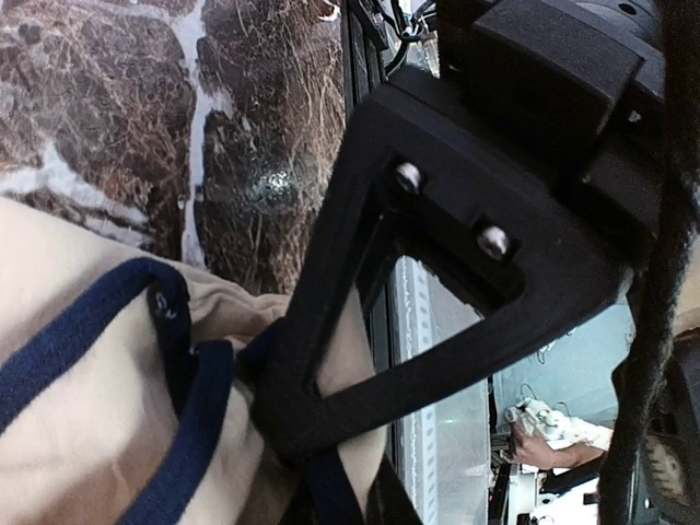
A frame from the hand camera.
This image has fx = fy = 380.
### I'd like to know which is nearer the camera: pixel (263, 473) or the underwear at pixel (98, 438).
the underwear at pixel (98, 438)

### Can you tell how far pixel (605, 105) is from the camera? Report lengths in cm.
4.2 centimetres

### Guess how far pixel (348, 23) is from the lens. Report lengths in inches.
9.7 inches

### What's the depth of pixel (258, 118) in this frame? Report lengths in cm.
12.6 centimetres

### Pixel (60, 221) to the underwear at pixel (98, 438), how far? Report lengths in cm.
4.0 centimetres

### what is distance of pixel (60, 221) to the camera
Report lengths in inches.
2.2 inches

